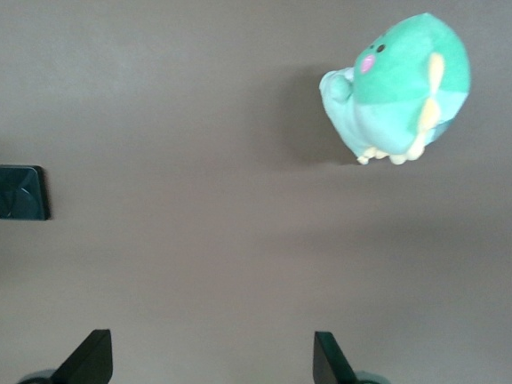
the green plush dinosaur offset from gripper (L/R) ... 15.5 cm to the right.
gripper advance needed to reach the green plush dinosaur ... 17.2 cm.
